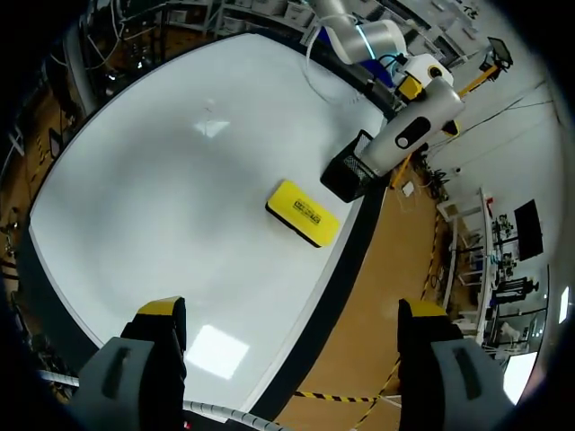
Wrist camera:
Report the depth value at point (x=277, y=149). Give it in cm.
It's 31.6 cm away.

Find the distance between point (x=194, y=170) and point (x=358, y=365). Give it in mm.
Roughly 1572 mm in a straight line.

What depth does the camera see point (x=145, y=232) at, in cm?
20.5 cm.

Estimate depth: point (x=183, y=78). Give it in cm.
28.3 cm or so.

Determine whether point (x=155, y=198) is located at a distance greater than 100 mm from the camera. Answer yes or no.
Yes.

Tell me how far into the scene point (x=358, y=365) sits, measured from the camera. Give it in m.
About 1.054 m.

